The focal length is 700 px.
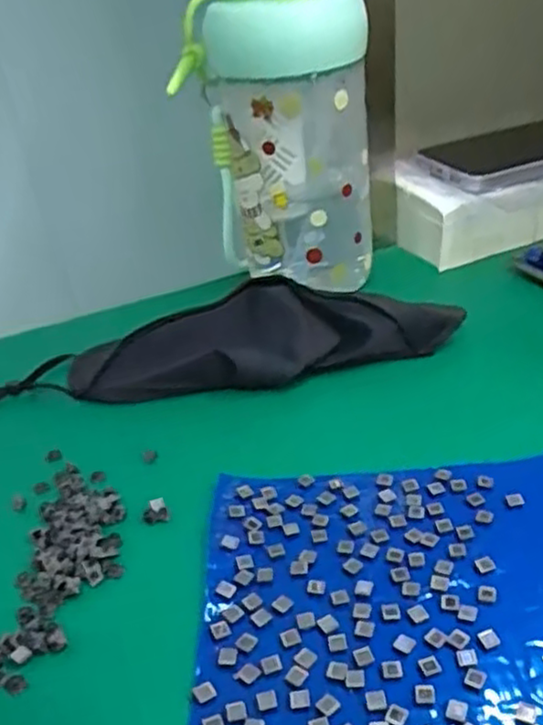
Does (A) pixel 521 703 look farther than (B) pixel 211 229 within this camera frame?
No

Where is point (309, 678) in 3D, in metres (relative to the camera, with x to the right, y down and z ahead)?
(0.012, 0.105, 0.216)

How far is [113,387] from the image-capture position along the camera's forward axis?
379 millimetres

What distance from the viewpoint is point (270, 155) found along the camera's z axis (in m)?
0.427

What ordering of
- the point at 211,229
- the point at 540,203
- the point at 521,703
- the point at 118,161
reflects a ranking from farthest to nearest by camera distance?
the point at 211,229 > the point at 118,161 > the point at 540,203 > the point at 521,703

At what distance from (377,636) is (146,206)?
1.478 feet

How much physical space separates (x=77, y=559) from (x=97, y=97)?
0.292 m

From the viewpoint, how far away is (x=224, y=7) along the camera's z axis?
0.391 m

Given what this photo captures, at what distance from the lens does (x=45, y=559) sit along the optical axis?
271mm

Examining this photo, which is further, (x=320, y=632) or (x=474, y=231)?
(x=474, y=231)

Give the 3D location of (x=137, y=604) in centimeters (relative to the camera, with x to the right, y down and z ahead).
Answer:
(-5.1, 9.3, 25.9)

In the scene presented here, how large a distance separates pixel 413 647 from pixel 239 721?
0.063 m

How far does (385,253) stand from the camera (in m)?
0.509

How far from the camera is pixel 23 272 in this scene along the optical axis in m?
0.696

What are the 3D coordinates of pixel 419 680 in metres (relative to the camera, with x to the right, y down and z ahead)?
(0.048, 0.104, 0.211)

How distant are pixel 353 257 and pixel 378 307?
3.33 inches

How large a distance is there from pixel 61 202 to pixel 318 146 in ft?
0.846

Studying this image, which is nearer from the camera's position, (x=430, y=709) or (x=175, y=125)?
(x=430, y=709)

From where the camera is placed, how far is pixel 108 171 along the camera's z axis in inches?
21.80

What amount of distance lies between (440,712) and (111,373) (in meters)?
0.249

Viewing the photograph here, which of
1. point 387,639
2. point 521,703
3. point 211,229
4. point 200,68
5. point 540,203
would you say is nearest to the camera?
point 521,703

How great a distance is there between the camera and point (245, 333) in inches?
15.23

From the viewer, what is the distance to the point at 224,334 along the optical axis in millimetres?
386
